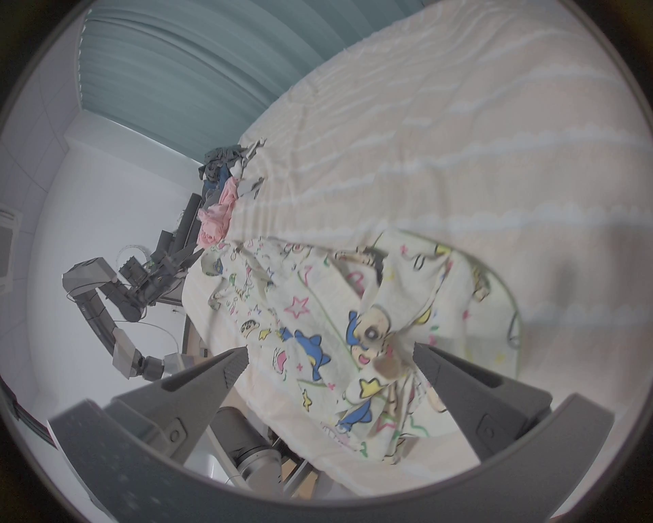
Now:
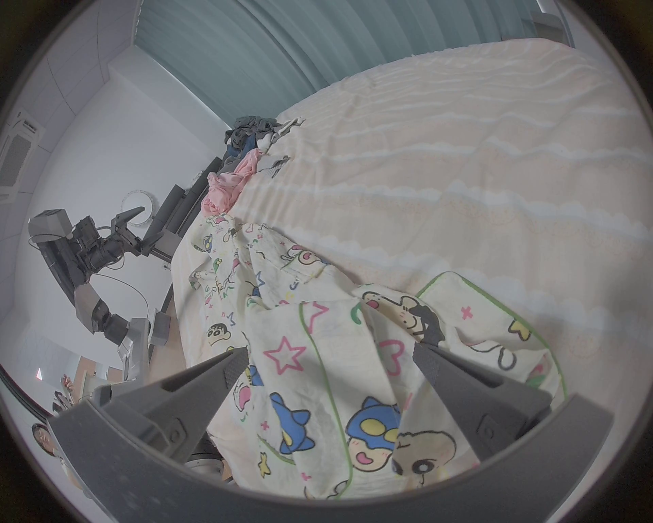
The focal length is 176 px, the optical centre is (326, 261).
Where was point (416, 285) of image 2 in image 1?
[369, 241]
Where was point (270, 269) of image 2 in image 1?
[275, 263]
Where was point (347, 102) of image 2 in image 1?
[298, 115]
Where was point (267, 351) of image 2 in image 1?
[286, 308]
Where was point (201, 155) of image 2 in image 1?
[179, 196]
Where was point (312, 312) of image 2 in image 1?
[304, 272]
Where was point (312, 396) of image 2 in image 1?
[319, 325]
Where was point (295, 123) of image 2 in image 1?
[258, 144]
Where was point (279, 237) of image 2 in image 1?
[275, 241]
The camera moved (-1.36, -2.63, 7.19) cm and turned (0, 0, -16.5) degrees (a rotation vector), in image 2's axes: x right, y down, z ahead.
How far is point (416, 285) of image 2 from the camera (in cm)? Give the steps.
Match in image 1: (369, 241)
Lens distortion: too large to triangulate
Depth by eye ≈ 12.2 cm
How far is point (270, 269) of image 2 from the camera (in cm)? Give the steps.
Match in image 1: (275, 263)
Lens distortion: small
With the camera's turn undone = (275, 263) rotated by (0, 0, 16.5) degrees = (277, 248)
Disparity in y = 248 − 269 = -21 px
Pixels from centre = 248 − 261 = -13 px
Depth = (focal length × move down − pixels from centre × move ahead) ÷ disparity = (176 × (-2.63) − (-13) × 7.19) ÷ (-21) = (-462.88 − (-93.47)) ÷ (-21) = -369.41 ÷ (-21) = 17.6 cm
